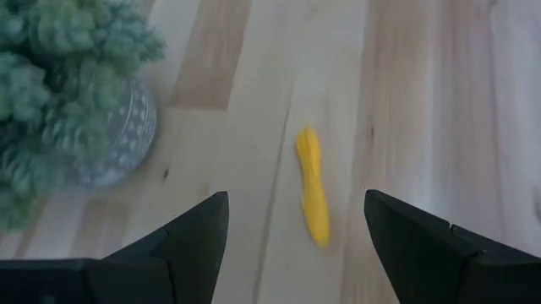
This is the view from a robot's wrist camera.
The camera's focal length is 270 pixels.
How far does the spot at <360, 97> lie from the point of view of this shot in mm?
The depth at the spot at <360, 97> is 178 mm.
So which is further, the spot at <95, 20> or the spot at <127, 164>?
Of the spot at <95, 20> and the spot at <127, 164>, the more remote from the camera is the spot at <127, 164>.
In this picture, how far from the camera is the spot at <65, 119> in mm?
The camera sees the spot at <65, 119> at a depth of 101 mm.
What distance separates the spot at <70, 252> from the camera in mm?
Seen from the camera, the spot at <70, 252> lies at a depth of 185 mm.
